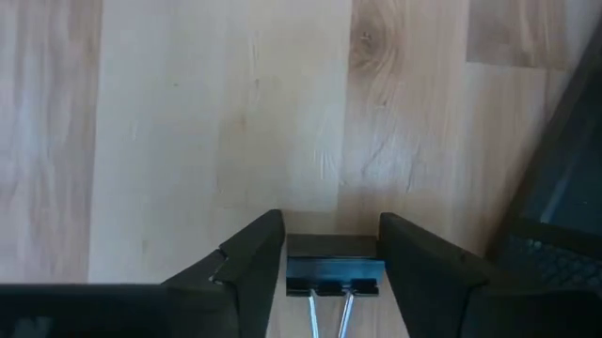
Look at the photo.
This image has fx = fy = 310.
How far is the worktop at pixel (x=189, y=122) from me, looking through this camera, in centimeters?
10.6 cm
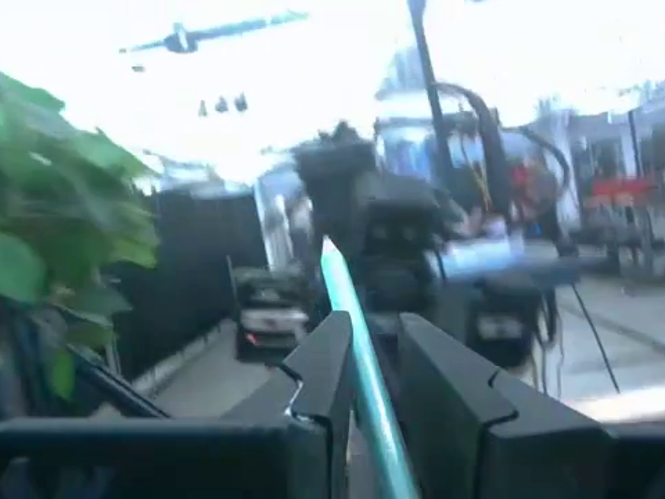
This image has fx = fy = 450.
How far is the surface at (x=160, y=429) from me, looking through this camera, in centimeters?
3.5 cm
